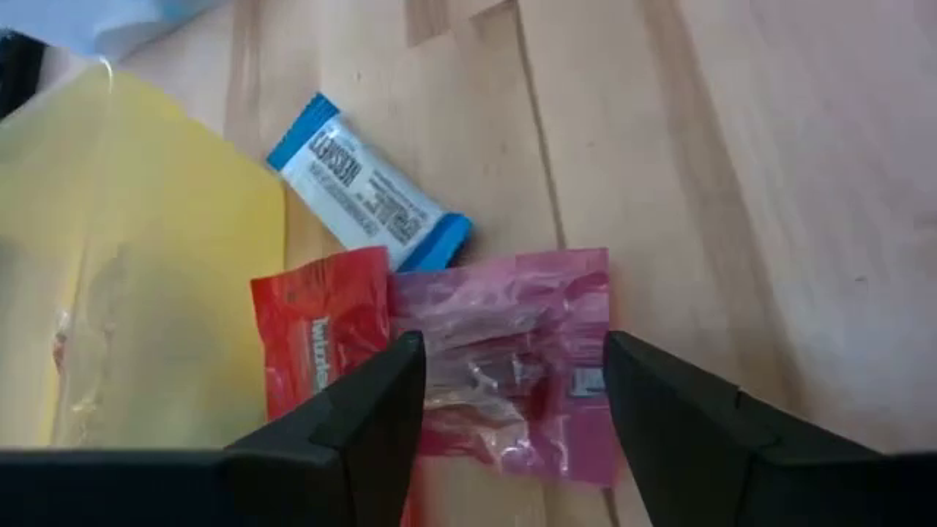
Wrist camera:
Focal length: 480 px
<question>Which direction, left or right, do you sweep the blue-and-white bar at pixel [366, 185] to get it closer to the gripper, as the camera sees it?</question>
<answer>right</answer>
<question>Counting pixel rows from the top of the image, which of the red packet at pixel [316, 344] or the blue-and-white bar at pixel [366, 185] has the lower row index?</question>
<answer>the blue-and-white bar</answer>
<question>Would a line sliding down from the top of the photo reach the blue-and-white bar at pixel [366, 185] before the red packet at pixel [316, 344]?</question>
<answer>yes</answer>
